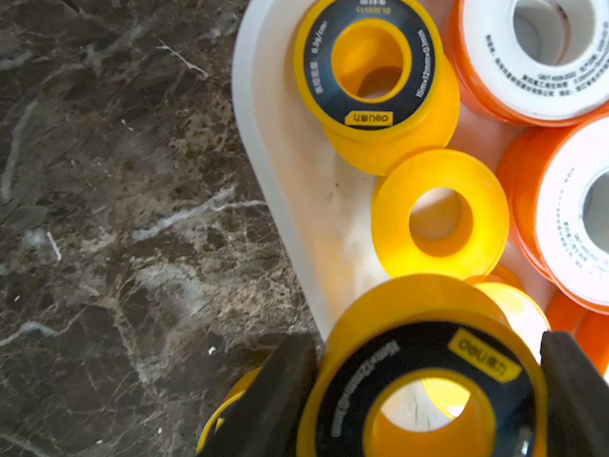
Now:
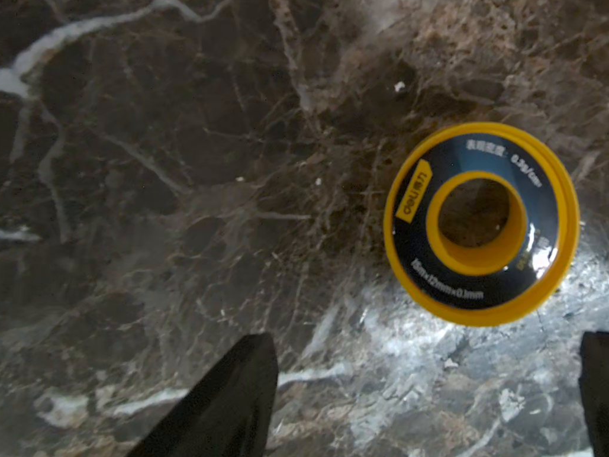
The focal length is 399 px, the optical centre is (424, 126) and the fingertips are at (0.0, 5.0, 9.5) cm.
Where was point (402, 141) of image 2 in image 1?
[219, 387]
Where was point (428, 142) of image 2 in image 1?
[237, 385]
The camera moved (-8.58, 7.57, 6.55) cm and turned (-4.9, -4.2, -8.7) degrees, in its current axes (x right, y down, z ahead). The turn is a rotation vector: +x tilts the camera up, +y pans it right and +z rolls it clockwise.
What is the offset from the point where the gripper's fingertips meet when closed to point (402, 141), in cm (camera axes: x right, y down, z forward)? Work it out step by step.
In image 1: (219, 387)
Lens distortion: small
Corrected for the turn = (219, 387) rotated by (4.9, 4.2, 8.7) degrees = (232, 304)
Disparity in x = 232 − 402 = -170 px
Pixels from centre = 232 − 424 = -192 px
Depth = (focal length × move right − pixels from centre × move ahead) ÷ disparity = (399 × (-8.58) − (-192) × 6.55) ÷ (-170) = (-3423.42 − (-1257.6)) ÷ (-170) = -2165.82 ÷ (-170) = 12.7 cm
Right of the camera = (x − centre x) × depth ÷ focal length = (402 − 424) × 12.7 ÷ 399 = -0.7 cm
Down from the camera = (y − centre y) × depth ÷ focal length = (141 − 126) × 12.7 ÷ 399 = 0.5 cm
From the fingertips = (right, down, depth) − fingertips = (-0.7, 0.5, 12.7) − (0.0, 5.0, 9.5) = (-0.7, -4.5, 3.2) cm
Between the fingers? no
